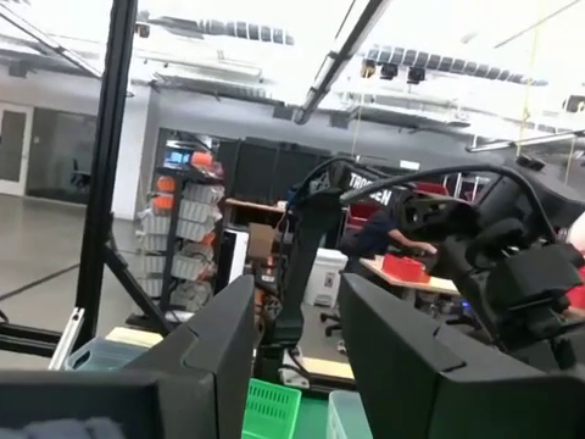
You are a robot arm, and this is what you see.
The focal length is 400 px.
Which of these two is further from the camera: point (330, 134), point (451, 346)?
Point (330, 134)
If you measured from the camera, would point (397, 55) or point (87, 109) be closer?
Point (397, 55)
Along the viewing direction, how far away is point (83, 264)?
Approx. 0.67 metres
At what distance from the camera does point (360, 418) appear?
Approx. 0.60 metres
What depth does the camera see point (183, 172) at?
Approx. 2.37 metres
